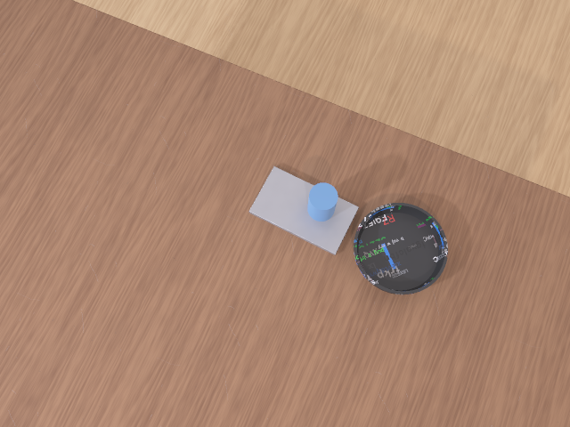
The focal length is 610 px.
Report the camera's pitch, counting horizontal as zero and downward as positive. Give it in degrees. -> 73 deg
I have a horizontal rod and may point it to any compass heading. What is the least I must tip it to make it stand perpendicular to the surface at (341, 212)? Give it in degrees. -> 90 deg
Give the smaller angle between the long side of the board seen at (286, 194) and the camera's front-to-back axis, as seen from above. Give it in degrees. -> 63 deg
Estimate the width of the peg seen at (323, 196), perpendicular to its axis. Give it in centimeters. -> 3.6 centimetres
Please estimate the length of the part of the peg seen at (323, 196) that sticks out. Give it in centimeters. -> 5.2 centimetres
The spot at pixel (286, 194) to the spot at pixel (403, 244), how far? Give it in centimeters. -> 16.7 centimetres
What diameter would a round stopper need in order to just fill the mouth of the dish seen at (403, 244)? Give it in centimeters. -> 11.3 centimetres
